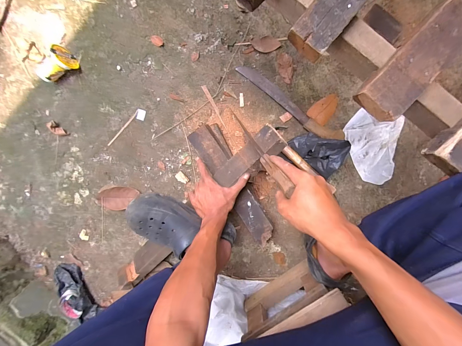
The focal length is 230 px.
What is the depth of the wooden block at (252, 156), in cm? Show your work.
Endpoints: (221, 185), (277, 132)
Real span ≈ 18.5 cm
Span in pixels = √((277 − 221)² + (185 − 132)²) = 77 px
Depth = focal length × real span / span in pixels = 230 × 18.5 / 77 = 55.3 cm
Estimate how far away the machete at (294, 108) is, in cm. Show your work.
Endpoints: (237, 66), (342, 140)
Real span ≈ 36.0 cm
Span in pixels = √((342 − 237)² + (140 − 66)²) = 128 px
Depth = focal length × real span / span in pixels = 230 × 36.0 / 128 = 64.7 cm
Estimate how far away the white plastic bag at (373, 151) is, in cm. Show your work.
Endpoints: (361, 108), (381, 185)
Real span ≈ 22.9 cm
Span in pixels = √((381 − 361)² + (185 − 108)²) = 80 px
Depth = focal length × real span / span in pixels = 230 × 22.9 / 80 = 65.8 cm
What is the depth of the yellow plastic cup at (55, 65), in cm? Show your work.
Endpoints: (66, 49), (45, 81)
Real span ≈ 11.0 cm
Span in pixels = √((66 − 45)² + (81 − 49)²) = 38 px
Depth = focal length × real span / span in pixels = 230 × 11.0 / 38 = 66.6 cm
